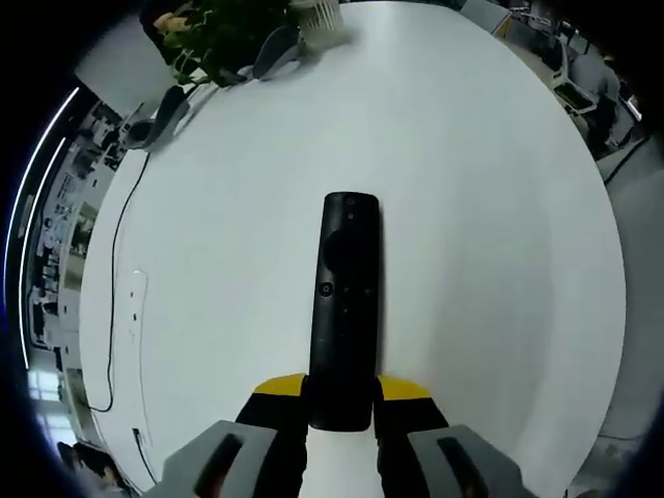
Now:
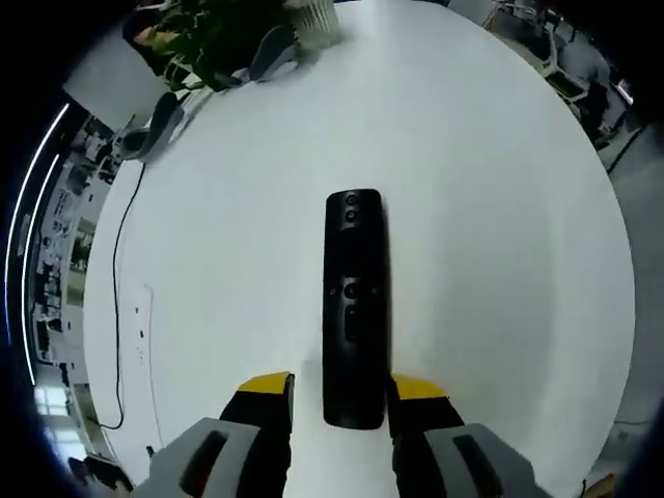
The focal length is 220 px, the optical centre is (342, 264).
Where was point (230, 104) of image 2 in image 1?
[234, 100]
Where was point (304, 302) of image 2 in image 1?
[297, 300]
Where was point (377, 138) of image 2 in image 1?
[378, 139]
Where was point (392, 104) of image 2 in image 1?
[395, 105]
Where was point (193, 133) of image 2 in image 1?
[197, 126]
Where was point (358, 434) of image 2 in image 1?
[344, 436]
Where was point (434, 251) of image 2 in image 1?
[430, 254]
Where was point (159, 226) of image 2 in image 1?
[158, 219]
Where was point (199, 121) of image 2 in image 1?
[204, 115]
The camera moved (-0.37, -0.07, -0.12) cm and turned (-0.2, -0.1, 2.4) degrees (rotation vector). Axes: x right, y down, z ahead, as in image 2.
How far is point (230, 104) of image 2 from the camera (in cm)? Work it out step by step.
Match in image 1: (234, 100)
Lens distortion: too large to triangulate
Depth ≈ 24.5 cm
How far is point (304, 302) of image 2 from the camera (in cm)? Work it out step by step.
Match in image 1: (297, 300)
Lens distortion: small
With the camera's turn undone = (297, 300) rotated by (0.2, 0.1, -2.4) degrees = (299, 301)
Parallax in x = 299 − 304 = -5 px, too small to triangulate
Depth ≈ 14.8 cm
